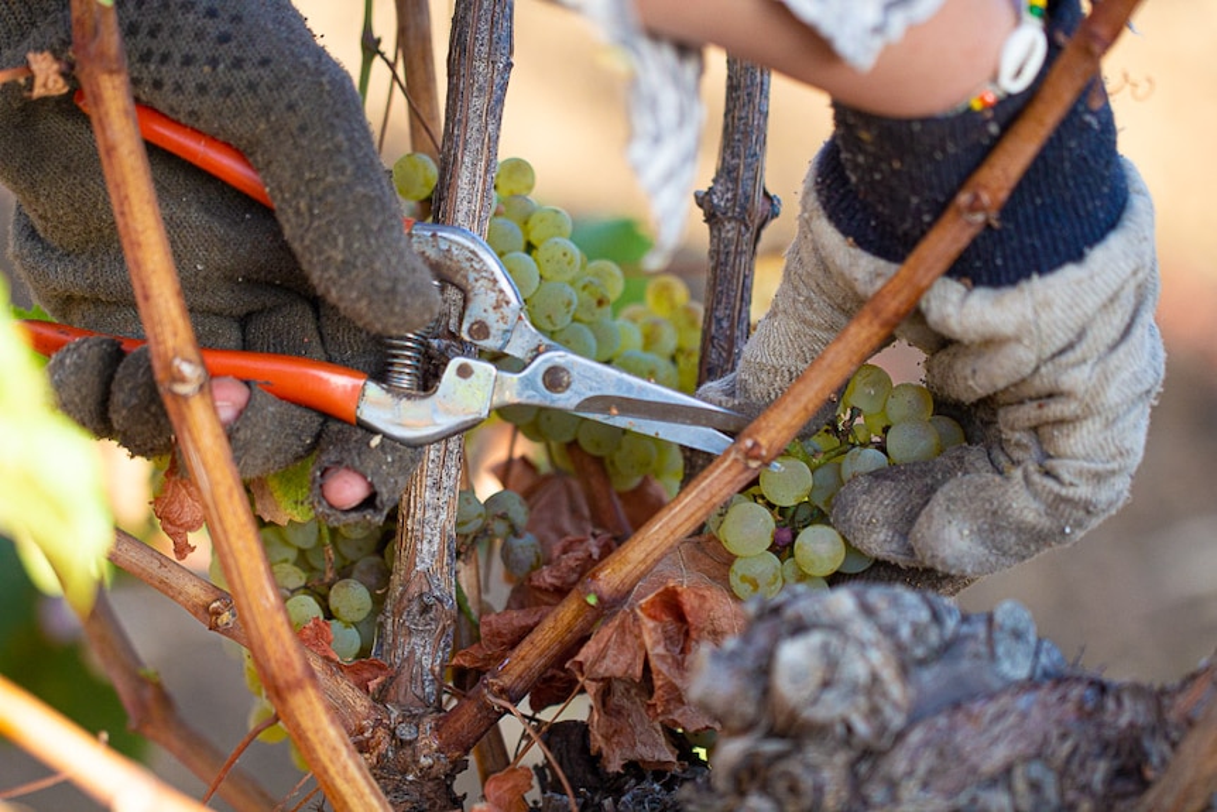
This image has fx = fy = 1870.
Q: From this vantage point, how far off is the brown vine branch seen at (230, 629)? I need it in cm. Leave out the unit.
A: 51.4
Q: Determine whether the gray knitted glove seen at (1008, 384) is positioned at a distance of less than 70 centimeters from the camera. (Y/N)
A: Y.
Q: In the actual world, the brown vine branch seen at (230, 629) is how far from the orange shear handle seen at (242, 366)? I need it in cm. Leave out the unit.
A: 7.6
